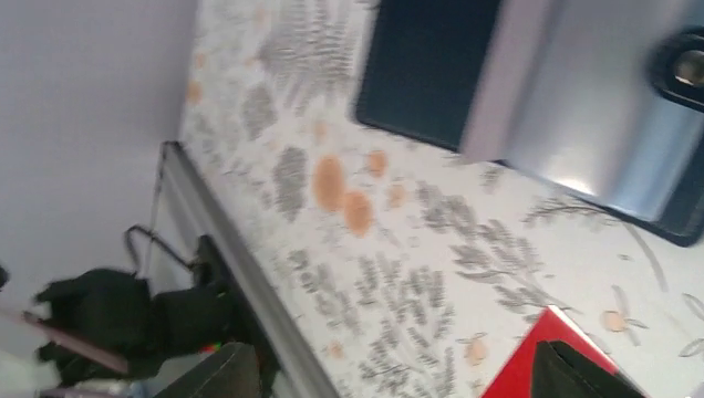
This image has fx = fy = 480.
### How far away does point [630, 2] sit from the point where this was shot? Round it.
0.16 m

### Nearer to camera: point [156, 271], or point [209, 289]?
point [209, 289]

### What's the spatial distance between point [371, 48] and point [156, 271]? Round it.
0.62 m

### When you look at this picture and think about how far things are from the camera, which would you say is nearer, point [319, 262] or point [362, 4]?
point [362, 4]

### What depth does the camera see point [371, 48] at? Round it.
0.21 m

### How far off is point [362, 4] from point [623, 140]? Round it.
0.20 m

### Estimate depth: point [623, 140]. Round it.
0.16 m

